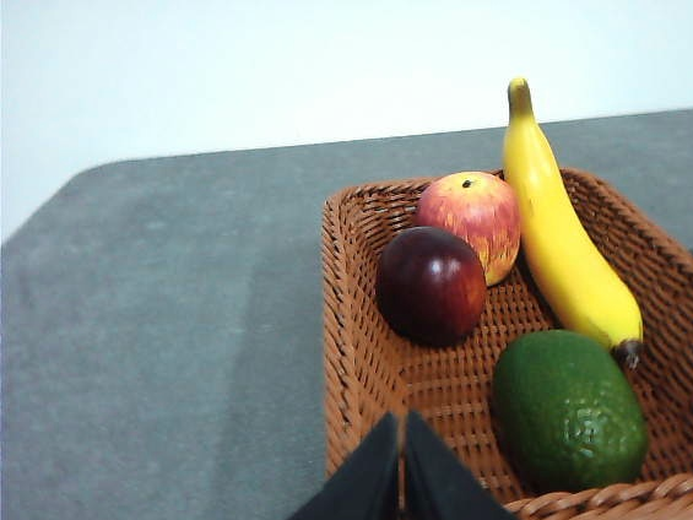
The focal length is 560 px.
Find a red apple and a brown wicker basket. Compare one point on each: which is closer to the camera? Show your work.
Red apple: at (472, 218), depth ~ 33.6 cm
Brown wicker basket: at (357, 369), depth ~ 23.8 cm
Compare the depths: 23.8 < 33.6
Answer: brown wicker basket
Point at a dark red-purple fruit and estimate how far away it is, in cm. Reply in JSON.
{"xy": [429, 283], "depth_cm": 29.7}
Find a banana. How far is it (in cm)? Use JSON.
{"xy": [559, 239], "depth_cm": 34.1}
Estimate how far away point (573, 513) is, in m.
0.178
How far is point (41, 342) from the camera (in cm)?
36.4
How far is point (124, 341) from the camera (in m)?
0.361
